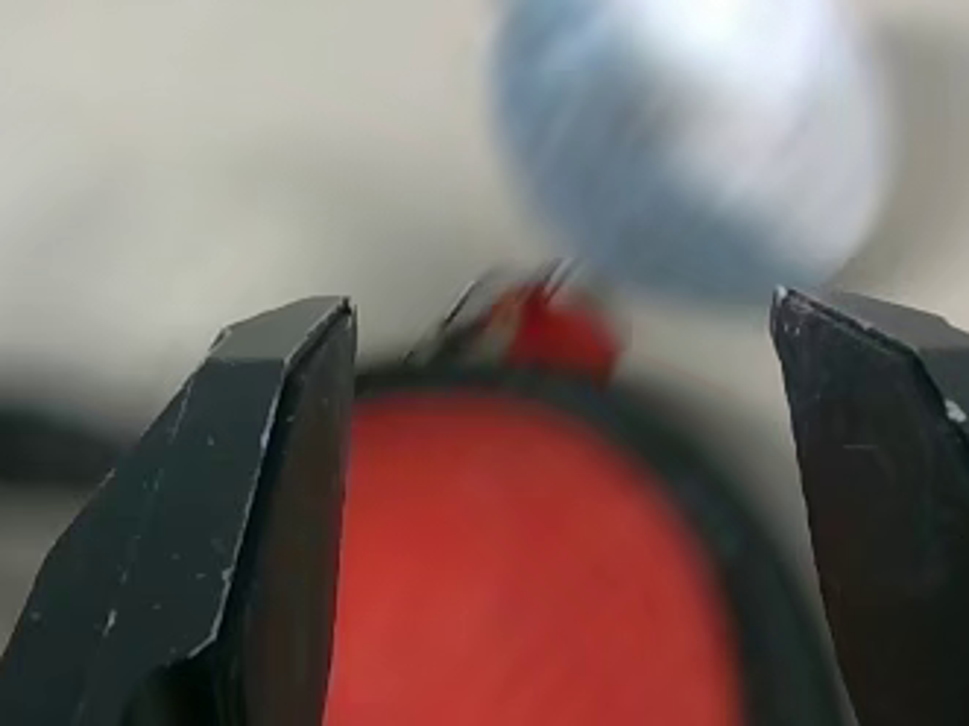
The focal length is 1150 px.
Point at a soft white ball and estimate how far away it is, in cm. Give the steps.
Position in the image: (689, 95)
Opposite edges: (515, 168), (871, 49)
Apparent size = √((871 − 515)² + (168 − 49)²) = 375 px
Actual size ≈ 6.5 cm
Distance = focal length × actual size / apparent size = 1150 × 6.5 / 375 = 19.9 cm
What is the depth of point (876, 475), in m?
0.08
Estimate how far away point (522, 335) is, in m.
0.23
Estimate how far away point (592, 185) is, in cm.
20.1
